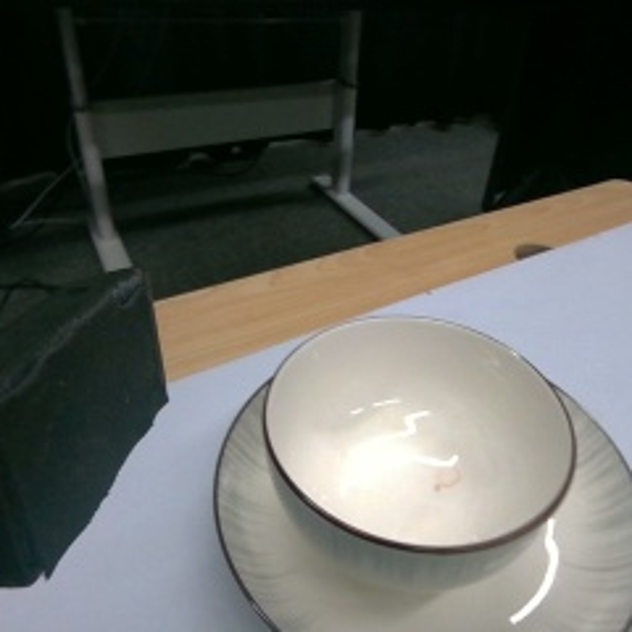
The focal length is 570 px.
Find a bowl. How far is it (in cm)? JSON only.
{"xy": [401, 388], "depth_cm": 26.2}
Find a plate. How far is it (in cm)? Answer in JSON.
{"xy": [567, 585], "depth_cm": 23.1}
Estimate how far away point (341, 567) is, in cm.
18.8
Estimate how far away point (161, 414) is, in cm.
29.3
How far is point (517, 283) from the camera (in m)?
0.434
